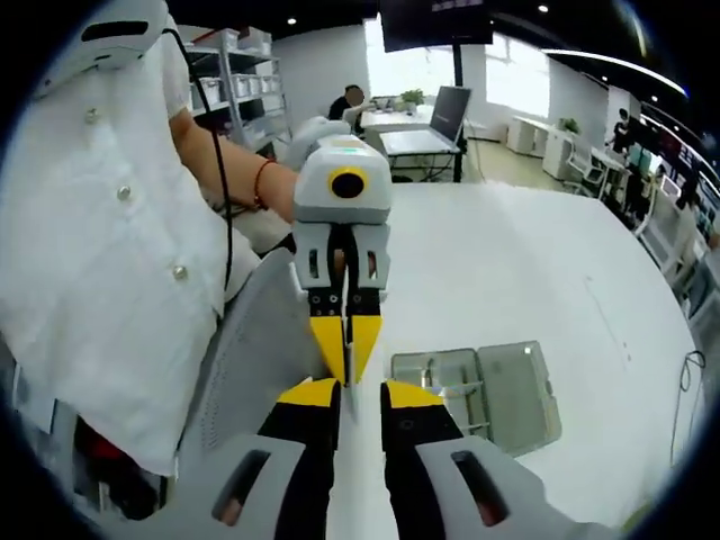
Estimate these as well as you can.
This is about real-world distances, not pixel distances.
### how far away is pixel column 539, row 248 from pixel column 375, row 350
About 48.4 cm.

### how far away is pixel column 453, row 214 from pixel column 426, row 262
About 22.4 cm.

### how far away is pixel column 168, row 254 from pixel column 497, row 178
About 328.6 cm.

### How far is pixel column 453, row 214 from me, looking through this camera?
Roughly 60.6 cm.

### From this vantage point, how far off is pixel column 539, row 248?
The camera is 47.8 cm from pixel column 539, row 248.

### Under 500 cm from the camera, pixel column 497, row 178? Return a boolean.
True

